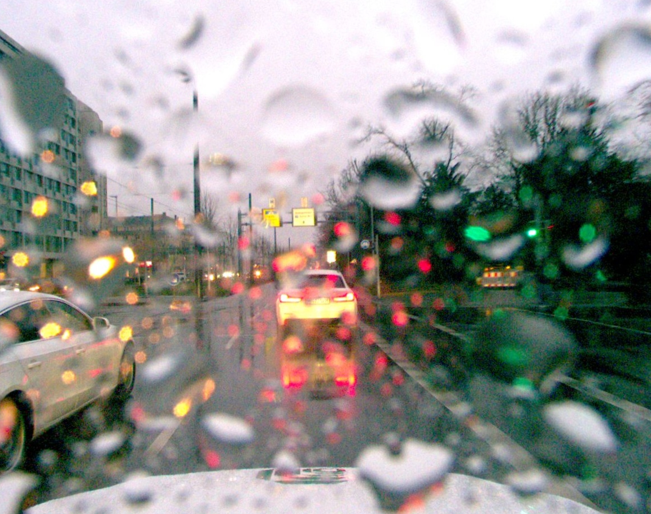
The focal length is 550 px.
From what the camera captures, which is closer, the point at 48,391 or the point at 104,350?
the point at 48,391

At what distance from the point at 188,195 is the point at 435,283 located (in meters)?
15.8

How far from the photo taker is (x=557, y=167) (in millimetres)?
49373

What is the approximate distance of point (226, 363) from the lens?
86.1 feet

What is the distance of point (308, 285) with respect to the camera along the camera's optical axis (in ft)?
37.8

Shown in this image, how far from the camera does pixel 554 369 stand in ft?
25.3

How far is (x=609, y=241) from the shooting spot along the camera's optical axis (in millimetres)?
59788

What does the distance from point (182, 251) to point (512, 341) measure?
21.5 m

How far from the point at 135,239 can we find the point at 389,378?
22.3 m

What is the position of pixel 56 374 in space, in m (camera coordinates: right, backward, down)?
(-2.34, -4.58, 1.00)

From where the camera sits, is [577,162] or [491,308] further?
[577,162]

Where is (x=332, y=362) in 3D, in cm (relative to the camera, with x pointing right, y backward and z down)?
(9, -1138, 216)

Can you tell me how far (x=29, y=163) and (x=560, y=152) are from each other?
216ft

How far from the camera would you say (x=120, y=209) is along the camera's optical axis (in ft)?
97.1

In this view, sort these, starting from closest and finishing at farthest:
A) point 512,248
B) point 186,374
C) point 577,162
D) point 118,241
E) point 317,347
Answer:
point 317,347, point 186,374, point 118,241, point 512,248, point 577,162

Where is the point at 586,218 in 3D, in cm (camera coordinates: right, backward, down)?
(2692, -5875, -399)

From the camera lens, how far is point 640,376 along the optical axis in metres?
7.10

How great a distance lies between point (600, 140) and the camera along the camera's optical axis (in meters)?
50.7

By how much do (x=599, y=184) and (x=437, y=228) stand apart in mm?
20678

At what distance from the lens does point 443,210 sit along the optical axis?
146 ft

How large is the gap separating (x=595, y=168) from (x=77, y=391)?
5520cm

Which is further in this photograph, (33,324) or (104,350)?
(104,350)

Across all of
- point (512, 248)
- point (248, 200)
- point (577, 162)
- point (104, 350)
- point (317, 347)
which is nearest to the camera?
point (104, 350)
